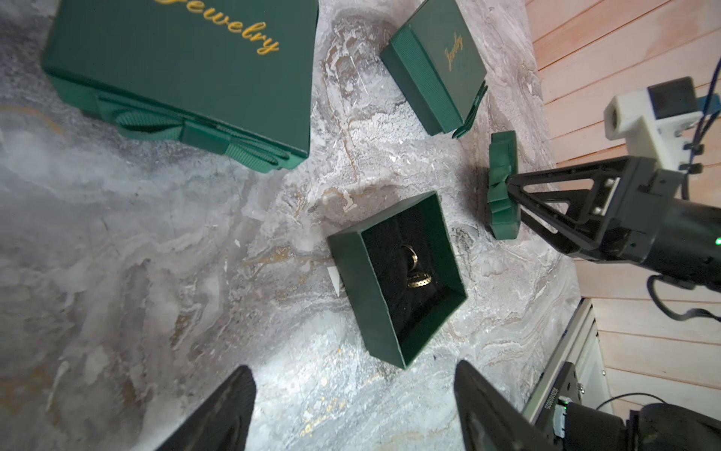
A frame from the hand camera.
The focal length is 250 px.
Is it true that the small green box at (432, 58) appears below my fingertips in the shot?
No.
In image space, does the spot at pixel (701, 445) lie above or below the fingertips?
The spot at pixel (701, 445) appears below the fingertips in the camera image.
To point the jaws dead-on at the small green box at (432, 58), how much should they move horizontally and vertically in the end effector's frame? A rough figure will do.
It's 6 cm to the right and 11 cm up.
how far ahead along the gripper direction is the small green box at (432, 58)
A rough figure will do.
The small green box at (432, 58): 16 cm.
